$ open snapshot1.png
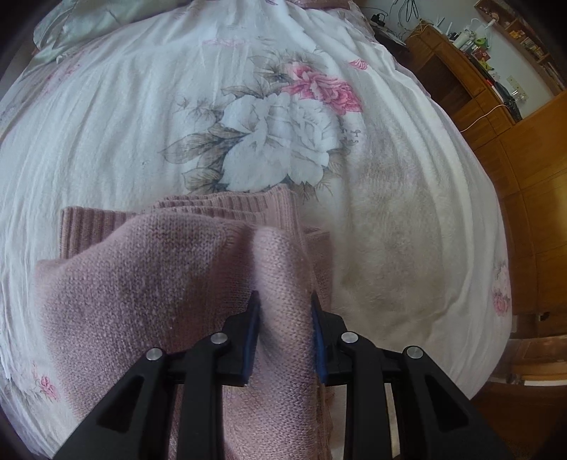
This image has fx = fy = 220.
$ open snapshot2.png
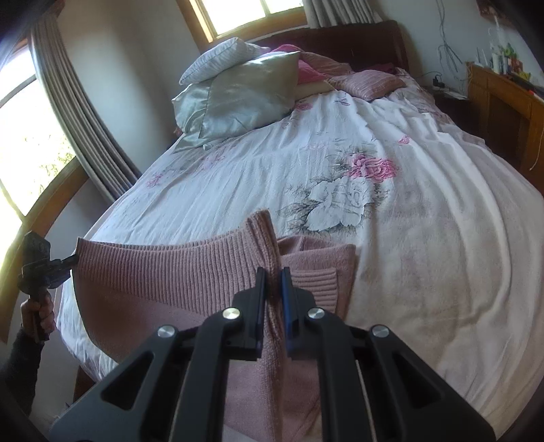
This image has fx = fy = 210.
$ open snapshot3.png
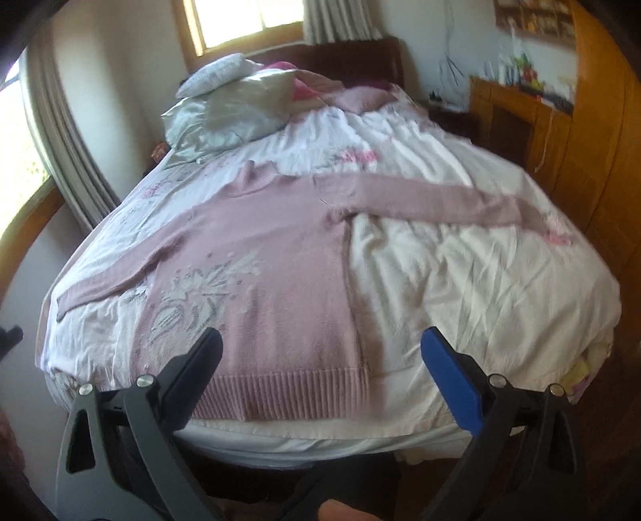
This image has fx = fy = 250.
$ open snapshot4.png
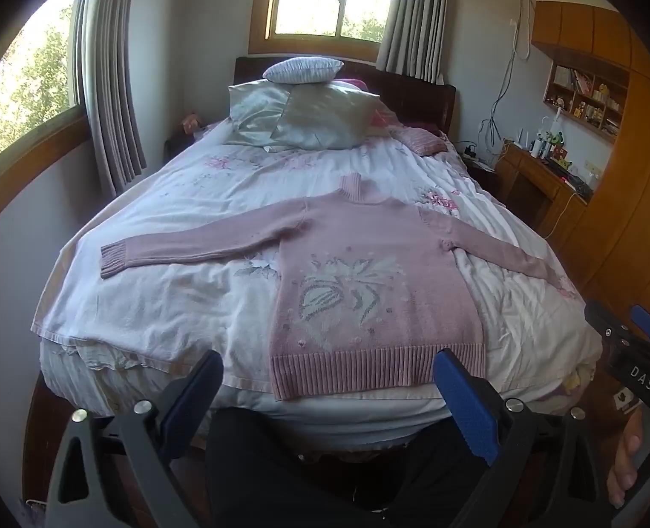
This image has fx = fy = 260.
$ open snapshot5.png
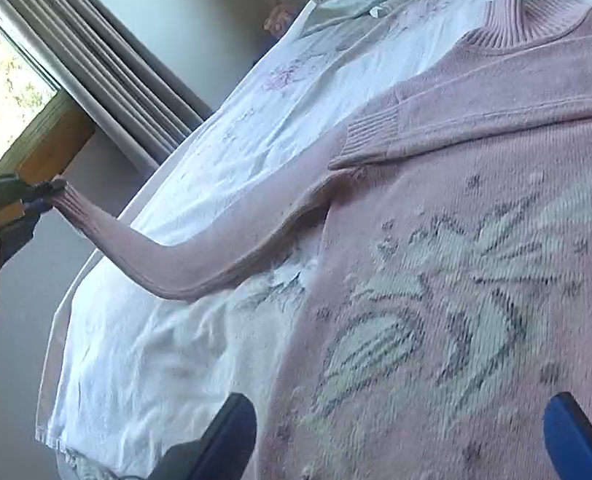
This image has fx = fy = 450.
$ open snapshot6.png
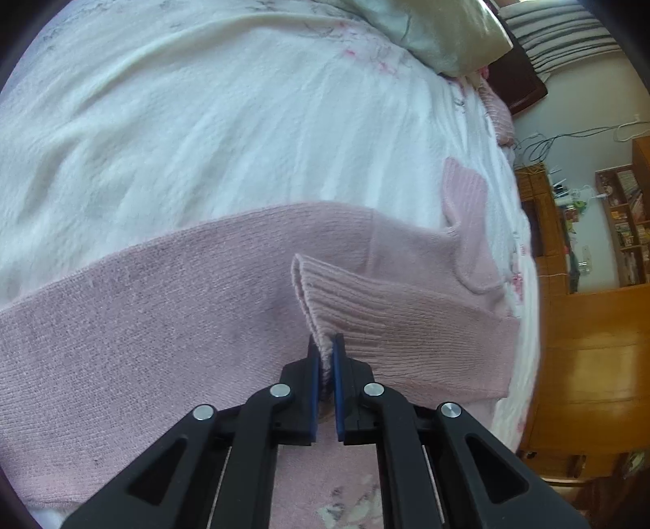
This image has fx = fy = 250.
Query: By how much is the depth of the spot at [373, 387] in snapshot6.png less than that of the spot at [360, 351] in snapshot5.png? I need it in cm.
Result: 23.8
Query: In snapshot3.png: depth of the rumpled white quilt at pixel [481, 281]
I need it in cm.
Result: 33.4
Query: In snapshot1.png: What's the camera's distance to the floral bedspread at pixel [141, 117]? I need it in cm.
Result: 18.1
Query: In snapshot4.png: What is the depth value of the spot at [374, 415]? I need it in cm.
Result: 41.5
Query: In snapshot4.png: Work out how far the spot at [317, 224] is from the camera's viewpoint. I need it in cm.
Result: 67.1
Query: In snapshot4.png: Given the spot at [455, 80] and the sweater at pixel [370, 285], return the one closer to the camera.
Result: sweater at pixel [370, 285]
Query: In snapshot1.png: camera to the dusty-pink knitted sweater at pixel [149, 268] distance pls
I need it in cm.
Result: 9.6
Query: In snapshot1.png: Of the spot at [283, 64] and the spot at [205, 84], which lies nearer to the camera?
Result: spot at [205, 84]
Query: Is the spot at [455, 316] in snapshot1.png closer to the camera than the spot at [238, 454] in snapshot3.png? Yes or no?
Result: Yes
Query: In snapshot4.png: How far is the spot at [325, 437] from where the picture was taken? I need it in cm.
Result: 45.6
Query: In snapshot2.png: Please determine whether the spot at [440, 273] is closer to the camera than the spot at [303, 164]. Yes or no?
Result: Yes
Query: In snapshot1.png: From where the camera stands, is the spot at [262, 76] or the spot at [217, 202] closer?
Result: spot at [217, 202]
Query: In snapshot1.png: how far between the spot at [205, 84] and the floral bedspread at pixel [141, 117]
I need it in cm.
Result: 8.8
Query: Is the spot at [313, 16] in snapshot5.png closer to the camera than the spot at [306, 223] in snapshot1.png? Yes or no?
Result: No
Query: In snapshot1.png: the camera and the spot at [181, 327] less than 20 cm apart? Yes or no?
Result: Yes
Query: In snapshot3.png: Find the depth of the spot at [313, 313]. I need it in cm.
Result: 34.4
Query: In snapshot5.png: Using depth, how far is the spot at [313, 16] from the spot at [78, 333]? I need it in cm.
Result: 93.9
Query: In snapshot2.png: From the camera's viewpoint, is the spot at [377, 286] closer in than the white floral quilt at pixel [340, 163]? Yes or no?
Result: Yes
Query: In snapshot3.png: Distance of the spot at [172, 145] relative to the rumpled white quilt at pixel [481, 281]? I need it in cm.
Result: 144.3
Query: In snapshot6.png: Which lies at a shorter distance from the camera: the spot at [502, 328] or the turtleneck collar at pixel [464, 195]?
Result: turtleneck collar at pixel [464, 195]
